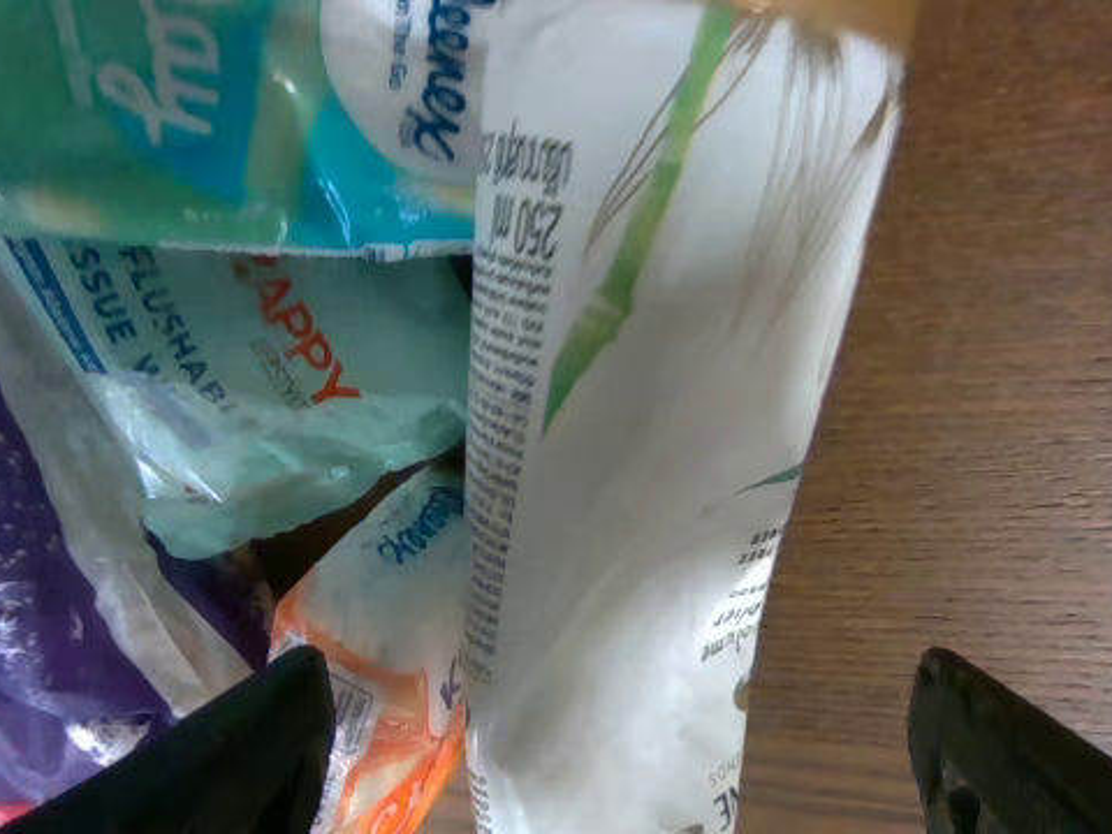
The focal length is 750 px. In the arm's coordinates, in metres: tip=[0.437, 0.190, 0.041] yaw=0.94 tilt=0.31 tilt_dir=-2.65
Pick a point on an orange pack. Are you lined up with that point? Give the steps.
Orange pack: at (376, 672)
Going straight down, the gripper lands at: (622, 664)
Offset right in the image ~ -0.035 m
Offset up in the image ~ -0.006 m
Image right, in the arm's axes = (cos(yaw), sin(yaw)) = (cos(0.94), sin(0.94)) = (0.590, 0.808)
Image up, in the arm's axes = (-sin(yaw), cos(yaw)) = (-0.808, 0.590)
Move = offset right * image right + offset up * image up = -0.035 * (0.590, 0.808) + (-0.006) * (-0.808, 0.590) = (-0.016, -0.032) m
New position = tip + move = (0.437, 0.190) + (-0.016, -0.032) = (0.421, 0.158) m
Length of the move = sqrt((-0.016)**2 + (-0.032)**2) = 0.036 m
Lined up (within 0.02 m)? 0.036 >= 0.02, so no
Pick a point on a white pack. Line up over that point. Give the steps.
White pack: at (654, 418)
Going straight down, the gripper lands at: (622, 664)
Offset right in the image ~ 0.004 m
Offset up in the image ~ 0.035 m
Image right, in the arm's axes = (cos(yaw), sin(yaw)) = (cos(0.94), sin(0.94)) = (0.590, 0.808)
Image up, in the arm's axes = (-sin(yaw), cos(yaw)) = (-0.808, 0.590)
Move = offset right * image right + offset up * image up = 0.004 * (0.590, 0.808) + 0.035 * (-0.808, 0.590) = (-0.026, 0.024) m
New position = tip + move = (0.437, 0.190) + (-0.026, 0.024) = (0.411, 0.214) m
Length of the move = sqrt((-0.026)**2 + 0.024**2) = 0.035 m
Lined up before the move (within 0.02 m)? 0.035 >= 0.02, so no
